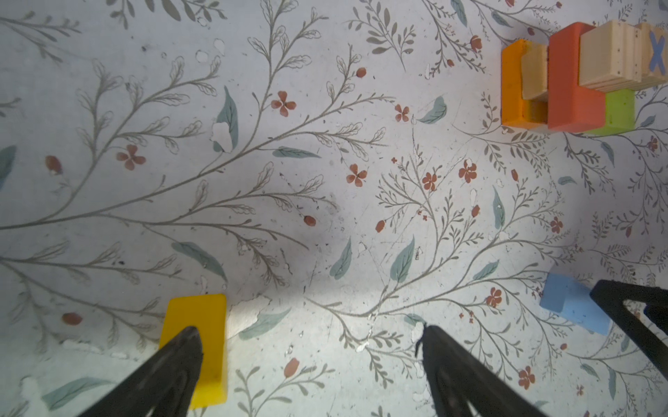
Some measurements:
are my fingertips left of the yellow wood block located at <534, 59>? Format: JSON
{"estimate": true}
Based on the image, should the gripper go right or left to steer clear of the blue block located at <567, 300>? Format: JSON
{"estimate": "left"}
Determine whether the yellow wood block located at <534, 59> is down or up from the blue block located at <567, 300> in the image. Format: JSON
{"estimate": "up"}
